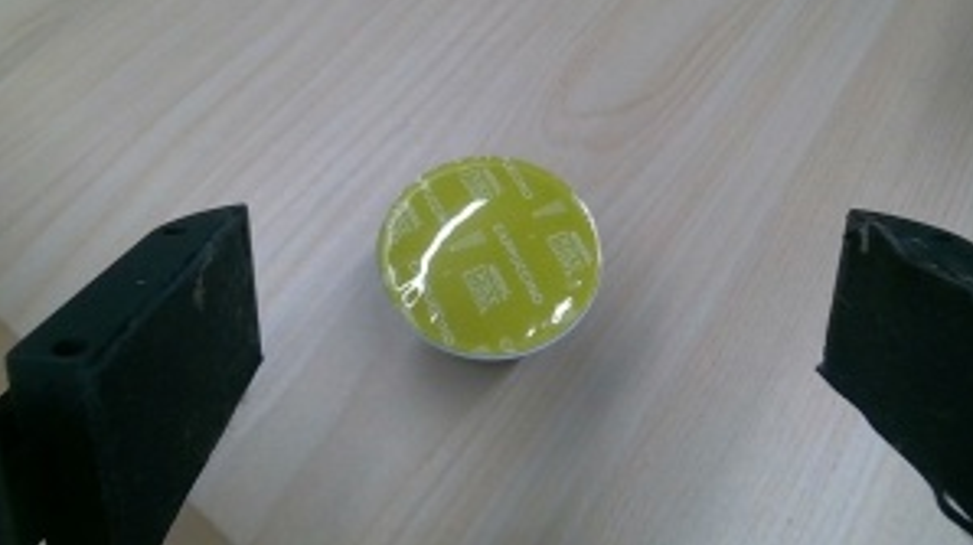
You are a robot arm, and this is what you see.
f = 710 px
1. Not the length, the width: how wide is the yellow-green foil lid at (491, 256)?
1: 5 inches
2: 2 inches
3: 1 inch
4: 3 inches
2: 2 inches
